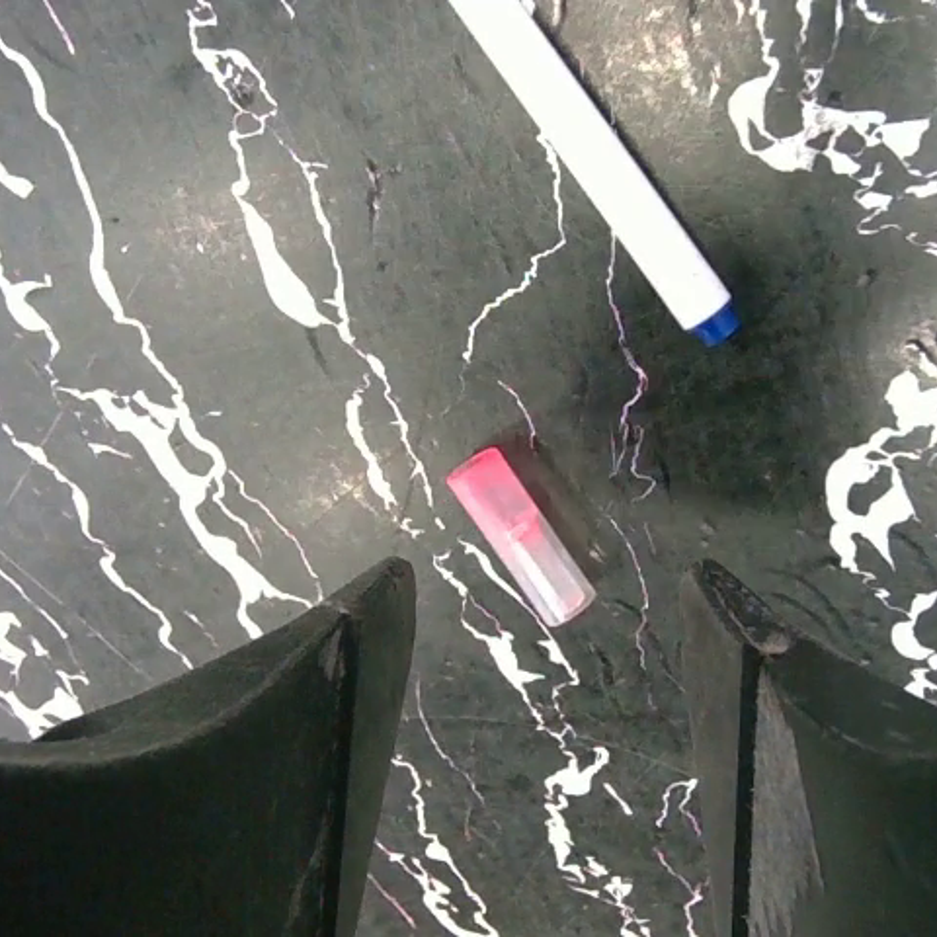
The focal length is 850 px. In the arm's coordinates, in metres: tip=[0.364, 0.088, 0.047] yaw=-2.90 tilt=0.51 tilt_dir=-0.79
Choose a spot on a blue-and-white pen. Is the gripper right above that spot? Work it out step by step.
Blue-and-white pen: at (520, 49)
Spot straight below the gripper: (590, 496)
Gap right in the picture ≈ -0.009 m
Gap up in the picture ≈ 0.084 m
Picture right, in the arm's axes = (cos(yaw), sin(yaw)) = (cos(-2.90), sin(-2.90)) = (-0.971, -0.239)
Picture up, in the arm's axes = (-sin(yaw), cos(yaw)) = (0.239, -0.971)
Move = gap right × picture right + gap up × picture up = -0.009 × (-0.971, -0.239) + 0.084 × (0.239, -0.971) = (0.029, -0.079) m
Target = tip + move = (0.364, 0.088) + (0.029, -0.079) = (0.393, 0.009) m
Distance to move = √(0.029² + (-0.079)²) = 0.084 m
Lined up (within 0.02 m)? 0.084 ≥ 0.02, so no
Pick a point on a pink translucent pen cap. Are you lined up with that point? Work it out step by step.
Pink translucent pen cap: at (490, 492)
Spot straight below the gripper: (590, 496)
Gap right in the picture ≈ -0.019 m
Gap up in the picture ≈ 0.002 m
Picture right, in the arm's axes = (cos(yaw), sin(yaw)) = (cos(-2.90), sin(-2.90)) = (-0.971, -0.239)
Picture up, in the arm's axes = (-sin(yaw), cos(yaw)) = (0.239, -0.971)
Move = gap right × picture right + gap up × picture up = -0.019 × (-0.971, -0.239) + 0.002 × (0.239, -0.971) = (0.019, 0.003) m
Target = tip + move = (0.364, 0.088) + (0.019, 0.003) = (0.383, 0.091) m
Distance to move = √(0.019² + 0.003²) = 0.019 m
Lined up (within 0.02 m)? 0.019 < 0.02, so yes
